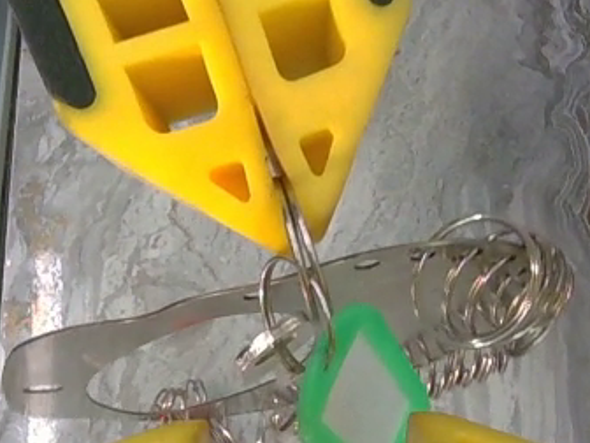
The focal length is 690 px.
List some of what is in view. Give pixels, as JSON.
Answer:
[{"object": "keyring", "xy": [134, 334]}]

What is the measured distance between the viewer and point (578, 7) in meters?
0.361

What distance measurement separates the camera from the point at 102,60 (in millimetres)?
91

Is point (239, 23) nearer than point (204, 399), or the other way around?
point (239, 23)

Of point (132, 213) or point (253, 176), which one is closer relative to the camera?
point (253, 176)

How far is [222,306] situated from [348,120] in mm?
202

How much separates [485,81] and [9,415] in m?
0.262

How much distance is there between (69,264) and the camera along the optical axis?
0.974 feet

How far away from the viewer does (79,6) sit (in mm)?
88

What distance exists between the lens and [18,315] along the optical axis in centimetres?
28.7

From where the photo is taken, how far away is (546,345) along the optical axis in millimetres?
284

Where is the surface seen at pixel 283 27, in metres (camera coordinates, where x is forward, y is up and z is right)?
(0.096, 0.028, -0.002)

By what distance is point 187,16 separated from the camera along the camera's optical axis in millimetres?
99

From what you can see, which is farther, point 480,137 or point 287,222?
point 480,137

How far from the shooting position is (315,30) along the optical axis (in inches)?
3.93

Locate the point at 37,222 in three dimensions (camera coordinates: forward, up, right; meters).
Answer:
(0.305, 0.000, -0.114)

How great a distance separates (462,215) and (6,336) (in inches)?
7.95

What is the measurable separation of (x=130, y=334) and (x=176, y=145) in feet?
0.672
